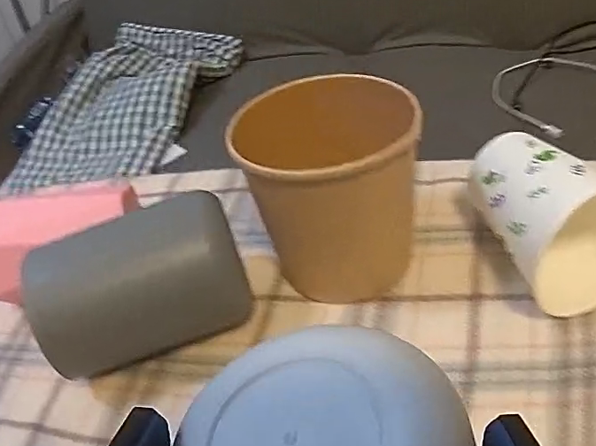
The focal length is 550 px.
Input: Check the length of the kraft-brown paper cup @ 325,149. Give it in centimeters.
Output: Roughly 11.7 cm.
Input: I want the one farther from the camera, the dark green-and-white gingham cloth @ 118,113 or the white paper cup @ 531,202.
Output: The dark green-and-white gingham cloth.
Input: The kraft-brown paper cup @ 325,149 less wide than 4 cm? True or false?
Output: False.
